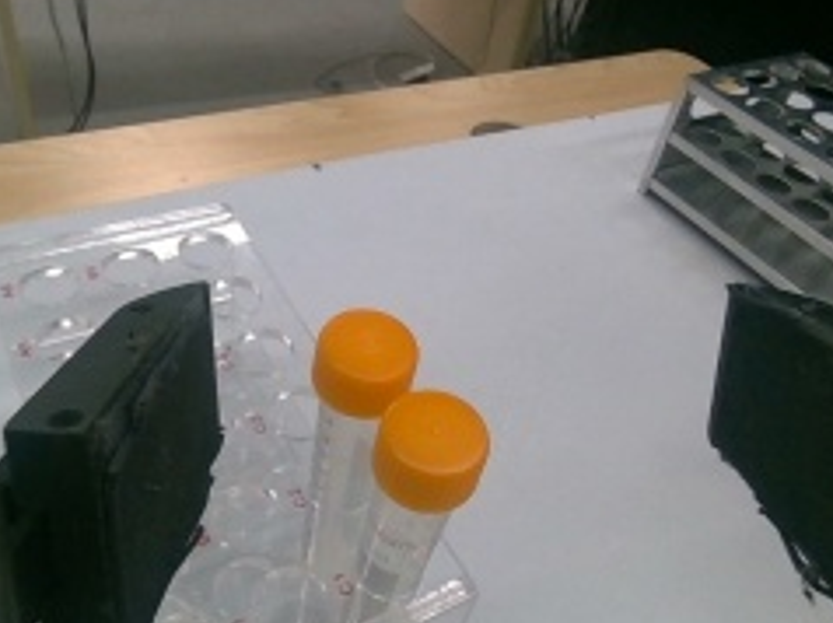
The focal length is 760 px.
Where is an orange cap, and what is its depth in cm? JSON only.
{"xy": [432, 446], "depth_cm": 13.7}
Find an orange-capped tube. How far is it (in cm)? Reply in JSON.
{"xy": [365, 362], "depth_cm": 15.0}
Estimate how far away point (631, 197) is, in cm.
43.3
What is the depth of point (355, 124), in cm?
49.2
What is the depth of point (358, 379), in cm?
14.9
